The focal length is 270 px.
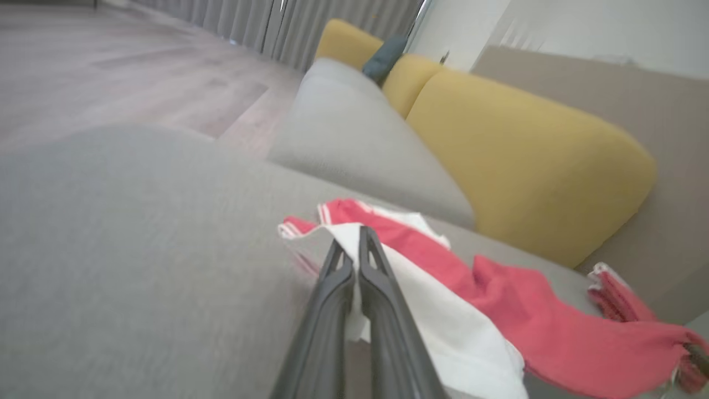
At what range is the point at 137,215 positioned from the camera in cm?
23.0

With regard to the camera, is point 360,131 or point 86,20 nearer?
point 360,131

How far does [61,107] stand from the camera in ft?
2.892

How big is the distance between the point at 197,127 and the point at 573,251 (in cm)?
144.1

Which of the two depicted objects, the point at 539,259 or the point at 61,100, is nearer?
the point at 539,259

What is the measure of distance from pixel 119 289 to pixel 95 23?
2588 millimetres

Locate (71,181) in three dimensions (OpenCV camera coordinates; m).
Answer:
(-0.260, -0.028, 0.236)

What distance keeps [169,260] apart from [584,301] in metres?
0.613

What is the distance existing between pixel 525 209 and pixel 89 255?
78.8 centimetres

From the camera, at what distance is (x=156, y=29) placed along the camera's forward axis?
7.207 ft

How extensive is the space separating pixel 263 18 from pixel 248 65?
1064mm

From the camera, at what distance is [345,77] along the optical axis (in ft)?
5.649

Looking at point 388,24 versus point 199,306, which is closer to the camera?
point 199,306

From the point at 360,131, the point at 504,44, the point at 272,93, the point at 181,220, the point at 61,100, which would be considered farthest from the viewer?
the point at 272,93

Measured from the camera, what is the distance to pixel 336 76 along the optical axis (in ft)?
5.258

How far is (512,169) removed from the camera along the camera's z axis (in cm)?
73.1

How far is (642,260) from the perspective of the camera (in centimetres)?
65.1

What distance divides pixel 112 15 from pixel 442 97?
2672mm

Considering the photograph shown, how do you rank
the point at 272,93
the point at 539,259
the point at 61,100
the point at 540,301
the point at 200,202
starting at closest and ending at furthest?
the point at 200,202 → the point at 540,301 → the point at 539,259 → the point at 61,100 → the point at 272,93

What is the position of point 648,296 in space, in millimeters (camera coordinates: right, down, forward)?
(719, 207, 622)

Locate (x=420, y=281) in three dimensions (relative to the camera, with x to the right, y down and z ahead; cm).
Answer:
(3.0, 3.2, 12.1)

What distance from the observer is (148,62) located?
1.530 meters

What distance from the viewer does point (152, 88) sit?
128.2 centimetres
